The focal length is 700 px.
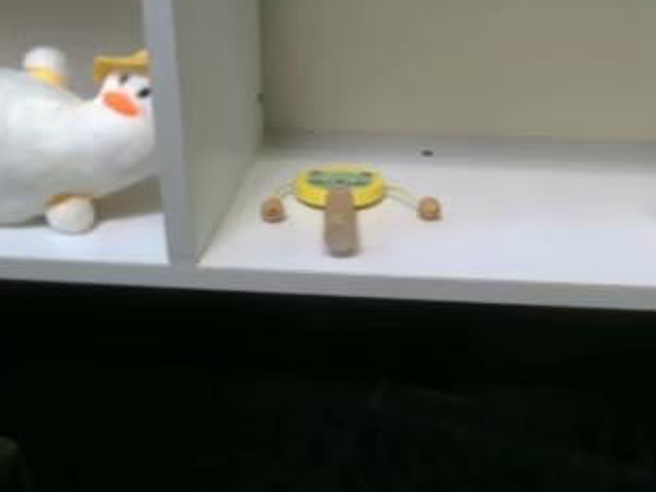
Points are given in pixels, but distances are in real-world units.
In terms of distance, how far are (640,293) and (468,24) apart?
21.8cm

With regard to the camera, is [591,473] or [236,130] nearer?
[591,473]

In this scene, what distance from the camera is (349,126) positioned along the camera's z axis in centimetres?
47.2

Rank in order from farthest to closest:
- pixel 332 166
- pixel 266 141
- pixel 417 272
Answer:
1. pixel 266 141
2. pixel 332 166
3. pixel 417 272

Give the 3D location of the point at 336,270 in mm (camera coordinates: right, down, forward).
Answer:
(4, 10, 298)

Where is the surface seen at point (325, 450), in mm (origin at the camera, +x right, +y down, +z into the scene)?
(-1, 102, 347)

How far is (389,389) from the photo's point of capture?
1.278 feet

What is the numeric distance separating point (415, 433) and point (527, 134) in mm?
222

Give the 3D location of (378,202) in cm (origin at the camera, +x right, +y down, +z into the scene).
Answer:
(2.8, -2.3, 37.3)

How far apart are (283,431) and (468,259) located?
0.440ft

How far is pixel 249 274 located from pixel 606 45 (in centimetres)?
28.2

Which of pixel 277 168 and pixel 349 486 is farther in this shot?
pixel 277 168

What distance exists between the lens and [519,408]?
37.2cm

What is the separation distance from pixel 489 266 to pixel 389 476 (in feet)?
0.370

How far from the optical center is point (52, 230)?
0.345m

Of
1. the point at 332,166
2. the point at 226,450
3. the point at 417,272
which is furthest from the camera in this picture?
the point at 332,166

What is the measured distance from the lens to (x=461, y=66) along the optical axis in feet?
1.463

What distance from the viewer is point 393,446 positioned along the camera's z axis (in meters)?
0.349

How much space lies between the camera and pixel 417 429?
36.0 cm

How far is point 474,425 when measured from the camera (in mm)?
362

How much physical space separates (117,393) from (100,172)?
0.130 meters

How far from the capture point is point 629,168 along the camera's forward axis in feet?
1.375
